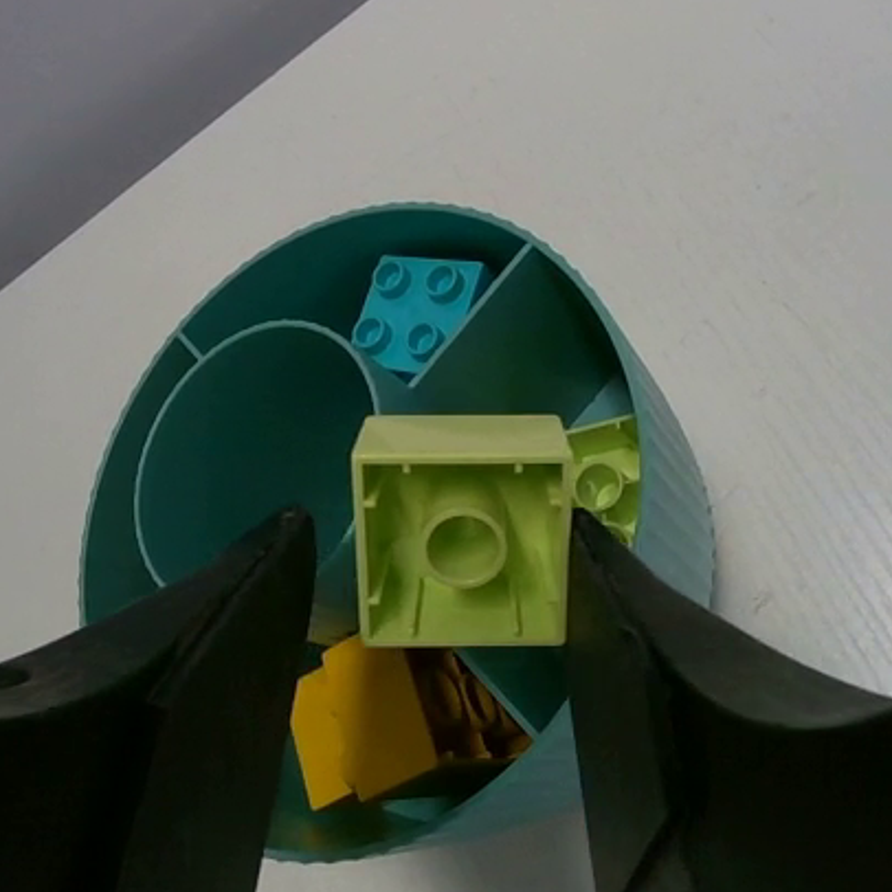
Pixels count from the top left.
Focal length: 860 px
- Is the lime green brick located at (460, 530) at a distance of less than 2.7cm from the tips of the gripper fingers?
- yes
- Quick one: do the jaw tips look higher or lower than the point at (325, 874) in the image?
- higher
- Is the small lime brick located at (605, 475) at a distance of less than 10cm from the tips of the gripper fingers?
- yes
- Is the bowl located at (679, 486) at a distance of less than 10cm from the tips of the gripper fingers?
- yes
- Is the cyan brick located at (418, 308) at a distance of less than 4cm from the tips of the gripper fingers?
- no
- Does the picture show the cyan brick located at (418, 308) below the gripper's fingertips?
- no
